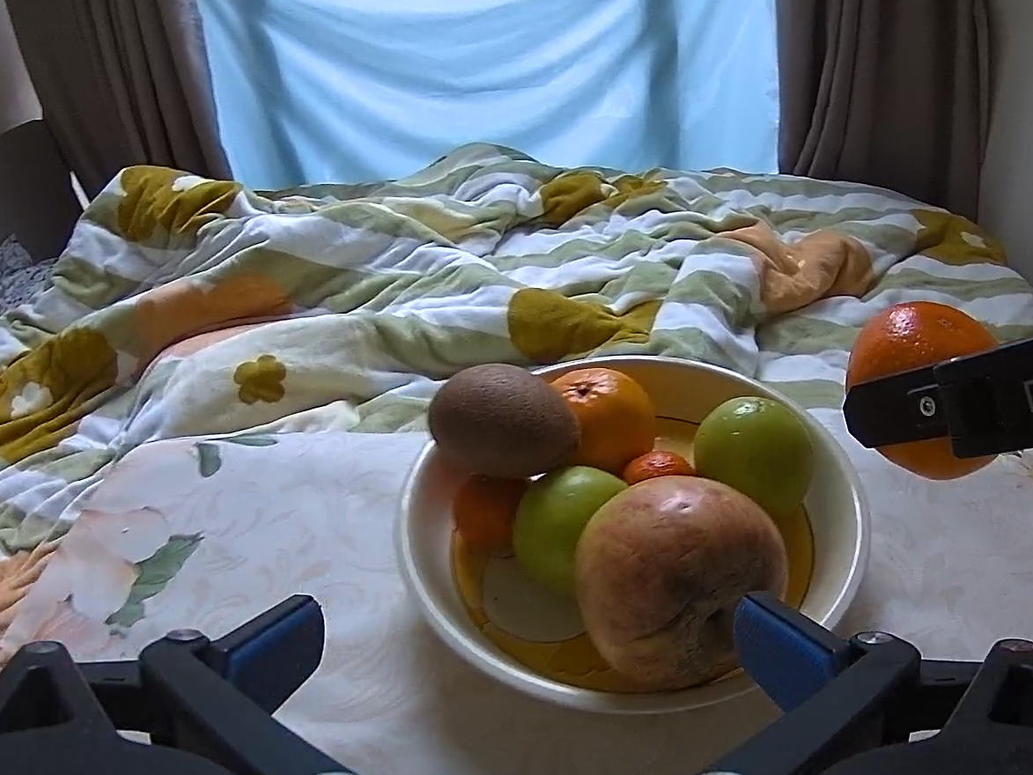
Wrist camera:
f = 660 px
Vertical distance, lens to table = 0.220 metres
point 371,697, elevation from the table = 0.000 metres
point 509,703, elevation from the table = 0.000 metres
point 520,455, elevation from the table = 0.058 metres
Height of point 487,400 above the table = 0.073 metres
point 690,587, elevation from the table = 0.068 metres
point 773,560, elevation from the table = 0.063 metres
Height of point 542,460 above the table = 0.055 metres
